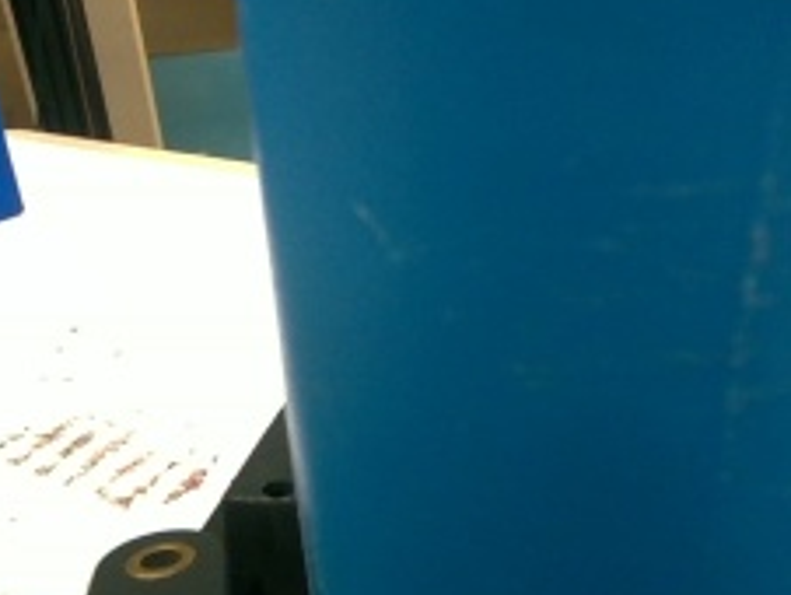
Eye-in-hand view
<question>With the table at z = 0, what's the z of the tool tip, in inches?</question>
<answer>2.8</answer>
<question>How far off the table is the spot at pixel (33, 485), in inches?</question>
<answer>0.0</answer>
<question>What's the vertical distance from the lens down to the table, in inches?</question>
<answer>5.2</answer>
